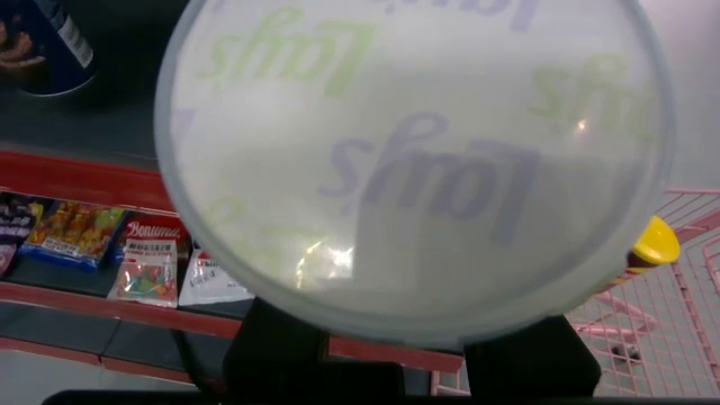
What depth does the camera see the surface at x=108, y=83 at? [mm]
354 millimeters.
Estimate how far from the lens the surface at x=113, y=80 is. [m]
Close to 0.357 meters.
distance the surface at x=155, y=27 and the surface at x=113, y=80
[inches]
Approximately 3.3 inches.
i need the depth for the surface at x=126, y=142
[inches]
The camera is 12.4 inches from the surface at x=126, y=142.
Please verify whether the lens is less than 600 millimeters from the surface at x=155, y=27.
yes
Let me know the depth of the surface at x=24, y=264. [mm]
About 700 millimeters.
